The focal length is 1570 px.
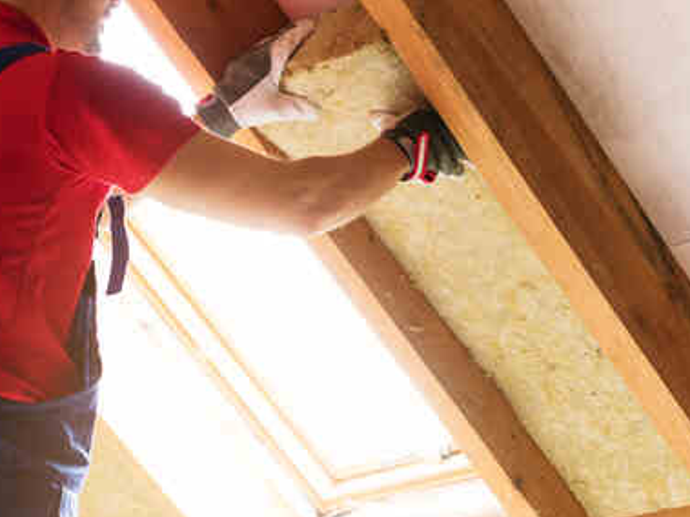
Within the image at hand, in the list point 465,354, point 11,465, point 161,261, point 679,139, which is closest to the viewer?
point 11,465

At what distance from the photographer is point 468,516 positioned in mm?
3230

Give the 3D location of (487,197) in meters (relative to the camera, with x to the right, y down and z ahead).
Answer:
(0.22, -0.09, 2.42)

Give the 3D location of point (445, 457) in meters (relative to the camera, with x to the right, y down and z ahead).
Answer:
(0.21, 0.42, 3.30)

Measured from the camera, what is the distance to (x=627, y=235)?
2268mm

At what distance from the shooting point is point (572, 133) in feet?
7.25

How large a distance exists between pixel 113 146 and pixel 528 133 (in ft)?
1.93

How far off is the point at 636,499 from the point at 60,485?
125 cm

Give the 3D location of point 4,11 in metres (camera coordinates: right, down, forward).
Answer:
(-0.44, -0.32, 2.04)

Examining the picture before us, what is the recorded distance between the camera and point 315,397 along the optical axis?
344 cm

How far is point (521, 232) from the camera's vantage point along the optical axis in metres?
2.26

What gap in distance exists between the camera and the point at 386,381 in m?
3.36

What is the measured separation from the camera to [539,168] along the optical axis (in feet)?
7.03

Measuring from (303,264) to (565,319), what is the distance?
849 mm

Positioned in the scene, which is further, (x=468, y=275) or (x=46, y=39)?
(x=468, y=275)

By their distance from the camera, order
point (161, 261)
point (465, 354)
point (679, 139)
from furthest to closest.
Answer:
1. point (161, 261)
2. point (465, 354)
3. point (679, 139)

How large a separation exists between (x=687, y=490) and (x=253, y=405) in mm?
1049

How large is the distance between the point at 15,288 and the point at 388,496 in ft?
5.35

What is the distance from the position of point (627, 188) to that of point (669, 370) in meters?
0.27

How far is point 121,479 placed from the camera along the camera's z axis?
3.47 meters

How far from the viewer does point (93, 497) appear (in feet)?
11.8

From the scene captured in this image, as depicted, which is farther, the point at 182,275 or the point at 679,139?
the point at 182,275
